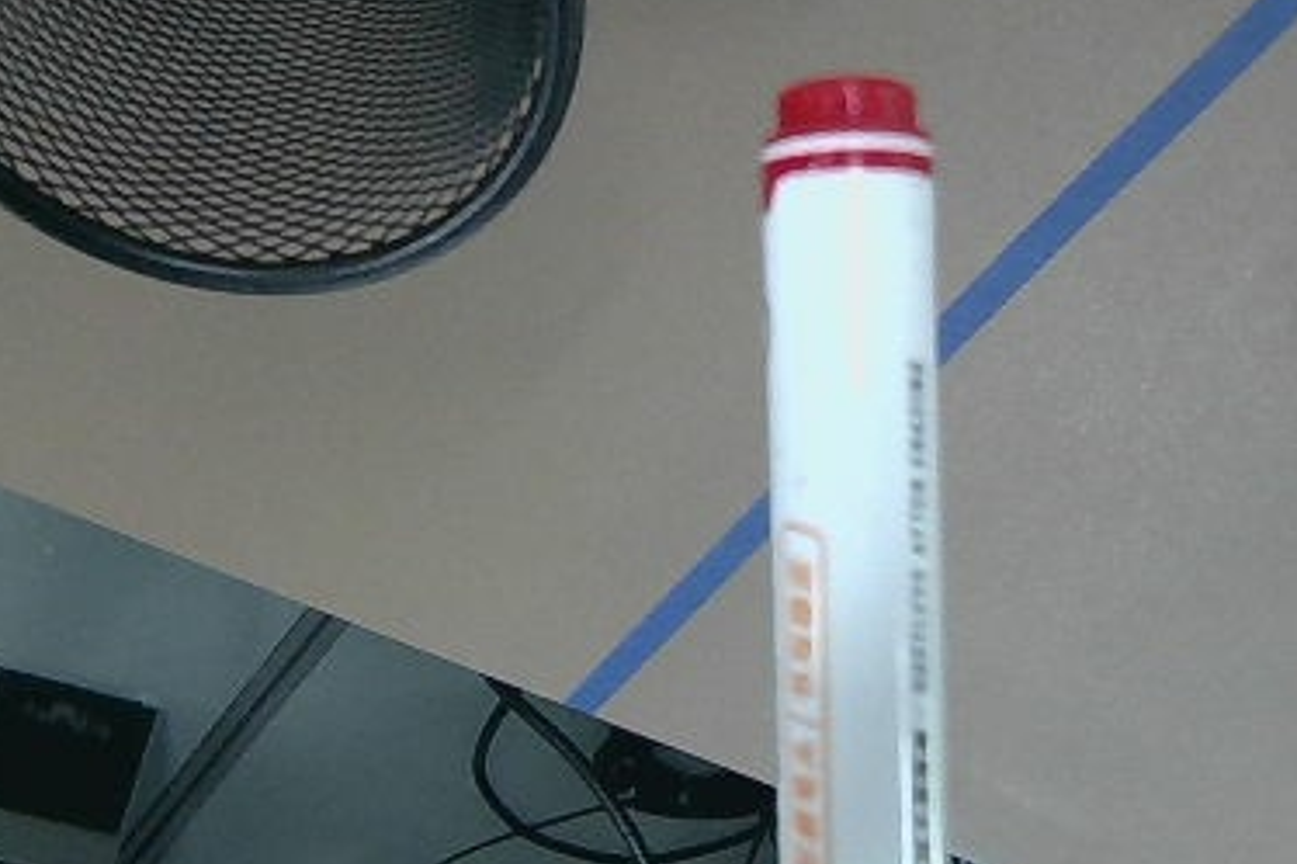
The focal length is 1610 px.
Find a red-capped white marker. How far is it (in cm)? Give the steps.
Location: (847, 223)
Edges: (778, 694), (941, 690)
Size in pixels = √((941 − 778)² + (694 − 690)²) = 163 px
Real size ≈ 1.3 cm
Depth = focal length × real size ÷ size in pixels = 1610 × 1.3 ÷ 163 = 12.8 cm
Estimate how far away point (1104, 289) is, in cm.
36.7
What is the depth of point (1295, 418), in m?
0.398
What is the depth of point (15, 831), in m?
1.444
